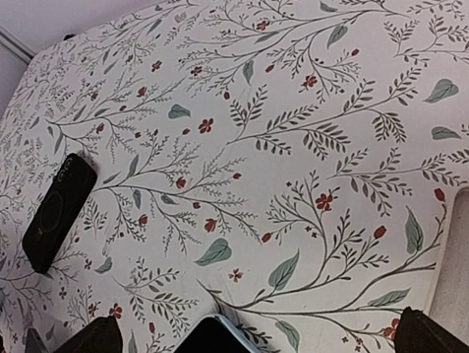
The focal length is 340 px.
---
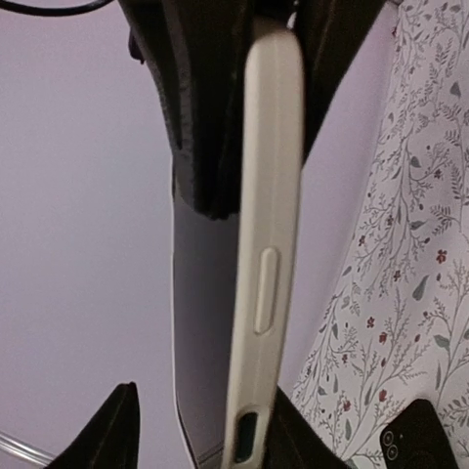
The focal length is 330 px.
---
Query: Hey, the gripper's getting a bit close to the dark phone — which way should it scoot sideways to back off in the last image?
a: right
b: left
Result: b
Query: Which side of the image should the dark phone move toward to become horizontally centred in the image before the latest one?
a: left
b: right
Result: b
